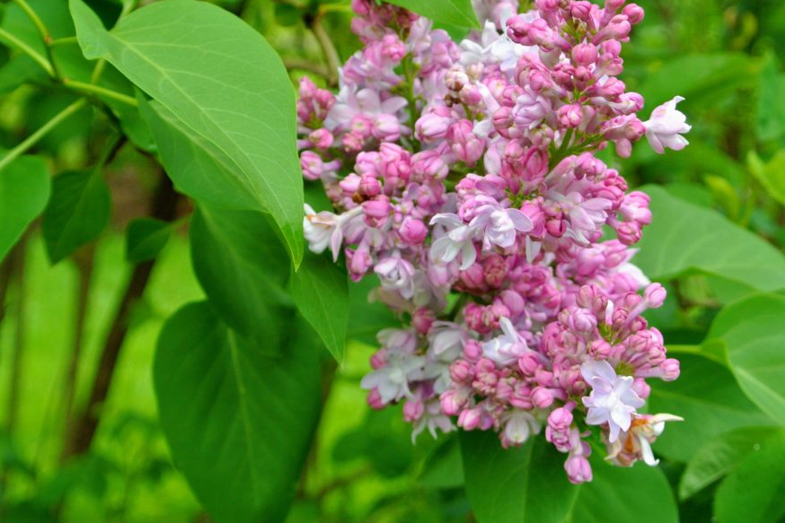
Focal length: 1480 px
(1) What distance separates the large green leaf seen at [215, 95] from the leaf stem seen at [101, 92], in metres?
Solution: 0.092 m
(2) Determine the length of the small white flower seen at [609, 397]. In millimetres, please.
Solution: 22 mm
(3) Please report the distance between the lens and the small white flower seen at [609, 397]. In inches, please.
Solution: 17.3 in
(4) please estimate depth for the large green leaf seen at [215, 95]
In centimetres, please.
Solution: 42.9 cm
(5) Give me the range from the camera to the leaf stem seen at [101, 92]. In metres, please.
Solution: 0.506 m
